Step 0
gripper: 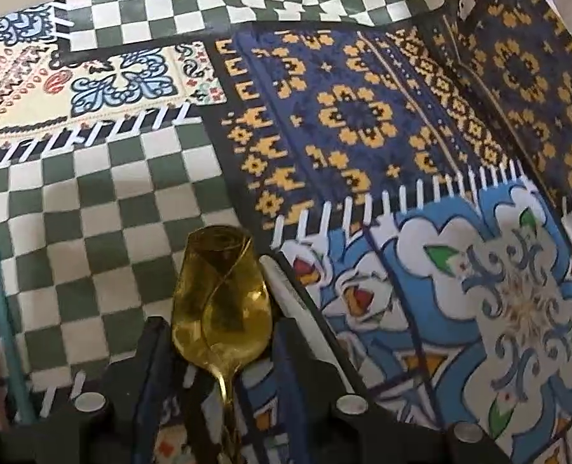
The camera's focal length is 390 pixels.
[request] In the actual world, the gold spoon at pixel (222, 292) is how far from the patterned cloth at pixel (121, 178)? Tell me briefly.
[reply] About 6.5 centimetres.
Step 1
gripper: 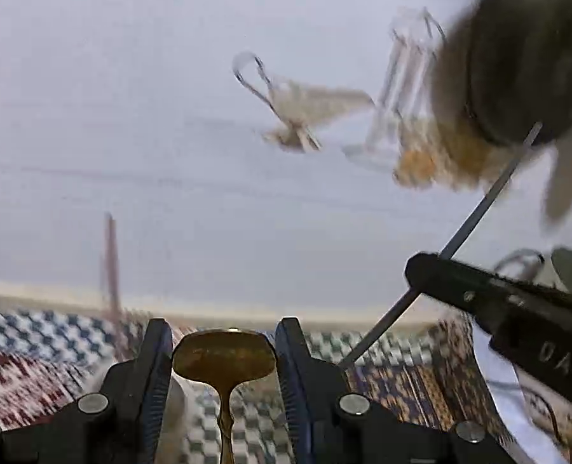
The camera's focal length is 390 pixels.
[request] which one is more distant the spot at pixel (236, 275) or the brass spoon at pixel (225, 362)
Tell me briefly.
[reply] The spot at pixel (236, 275) sits farther back.
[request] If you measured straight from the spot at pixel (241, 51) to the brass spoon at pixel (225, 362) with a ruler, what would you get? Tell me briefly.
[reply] Straight line: 26.3 centimetres.
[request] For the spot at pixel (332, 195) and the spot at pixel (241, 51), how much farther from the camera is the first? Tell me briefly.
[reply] About 10.1 centimetres further away.
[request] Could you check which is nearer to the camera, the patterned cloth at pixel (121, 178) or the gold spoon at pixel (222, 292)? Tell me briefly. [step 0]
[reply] I'd say the gold spoon.
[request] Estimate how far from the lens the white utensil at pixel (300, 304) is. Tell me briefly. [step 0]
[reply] 13.2 centimetres.
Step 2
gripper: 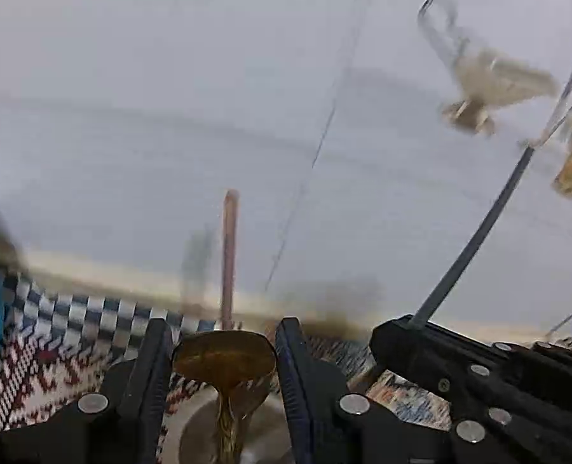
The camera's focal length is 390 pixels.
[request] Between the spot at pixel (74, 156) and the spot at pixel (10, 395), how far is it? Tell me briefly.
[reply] About 20.7 centimetres.
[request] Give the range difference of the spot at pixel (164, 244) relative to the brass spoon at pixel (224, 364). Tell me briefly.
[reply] Around 19.1 centimetres deeper.
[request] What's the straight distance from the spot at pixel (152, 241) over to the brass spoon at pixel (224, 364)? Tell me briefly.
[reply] Best guess: 21.3 centimetres.
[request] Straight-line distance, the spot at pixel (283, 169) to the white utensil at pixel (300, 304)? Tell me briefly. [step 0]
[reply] Around 5.9 centimetres, point to point.
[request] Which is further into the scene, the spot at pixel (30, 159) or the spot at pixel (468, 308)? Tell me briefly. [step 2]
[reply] The spot at pixel (468, 308) is deeper.
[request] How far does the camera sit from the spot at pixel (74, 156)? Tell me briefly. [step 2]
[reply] I'd estimate 25.0 centimetres.
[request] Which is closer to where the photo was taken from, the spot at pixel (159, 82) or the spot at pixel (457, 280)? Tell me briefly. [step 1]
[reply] Going with the spot at pixel (457, 280).
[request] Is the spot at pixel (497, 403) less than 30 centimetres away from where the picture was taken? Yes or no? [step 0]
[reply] Yes
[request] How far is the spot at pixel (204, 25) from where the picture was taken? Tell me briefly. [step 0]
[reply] Close to 18.9 centimetres.
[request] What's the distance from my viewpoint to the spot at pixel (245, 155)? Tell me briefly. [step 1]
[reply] 35.4 centimetres.
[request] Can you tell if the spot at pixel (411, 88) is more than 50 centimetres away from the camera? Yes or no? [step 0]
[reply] No
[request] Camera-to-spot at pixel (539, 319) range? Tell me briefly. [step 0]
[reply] Somewhere near 15.9 centimetres.
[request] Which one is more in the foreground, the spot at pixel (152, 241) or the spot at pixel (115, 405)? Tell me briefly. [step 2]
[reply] I'd say the spot at pixel (115, 405).
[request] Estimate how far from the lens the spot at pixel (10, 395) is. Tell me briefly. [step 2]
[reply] 24.3 centimetres or so.
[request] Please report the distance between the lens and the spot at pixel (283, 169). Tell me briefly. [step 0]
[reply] 16.1 centimetres from the camera.
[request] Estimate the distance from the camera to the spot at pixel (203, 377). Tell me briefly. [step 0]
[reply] Roughly 11.9 centimetres from the viewpoint.
